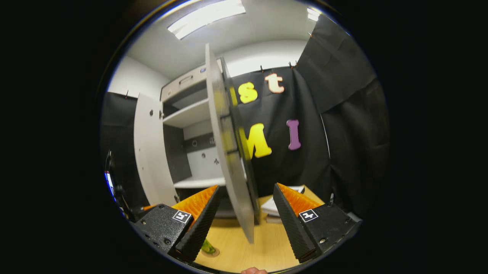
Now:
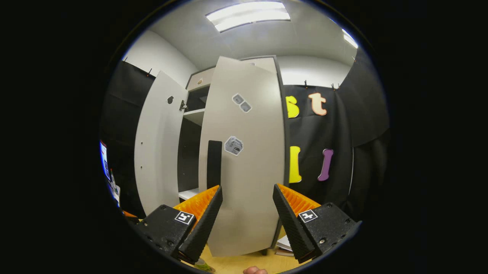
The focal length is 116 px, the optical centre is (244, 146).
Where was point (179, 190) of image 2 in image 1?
[173, 182]
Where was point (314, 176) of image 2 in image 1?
[284, 146]
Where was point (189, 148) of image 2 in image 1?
[173, 146]
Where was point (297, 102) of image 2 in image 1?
[255, 87]
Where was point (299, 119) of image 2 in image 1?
[258, 101]
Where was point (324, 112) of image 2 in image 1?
[281, 89]
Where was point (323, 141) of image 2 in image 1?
[285, 114]
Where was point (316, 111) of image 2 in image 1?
[273, 90]
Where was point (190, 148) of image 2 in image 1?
[174, 145]
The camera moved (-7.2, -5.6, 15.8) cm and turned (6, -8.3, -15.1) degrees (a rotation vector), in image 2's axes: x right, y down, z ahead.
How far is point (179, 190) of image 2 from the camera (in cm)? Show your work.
Same point in image 1: (173, 182)
Lens distortion: too large to triangulate
Estimated depth ≈ 51.0 cm
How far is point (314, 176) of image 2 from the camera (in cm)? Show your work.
Same point in image 1: (284, 146)
Lens distortion: too large to triangulate
Estimated depth ≈ 77.5 cm
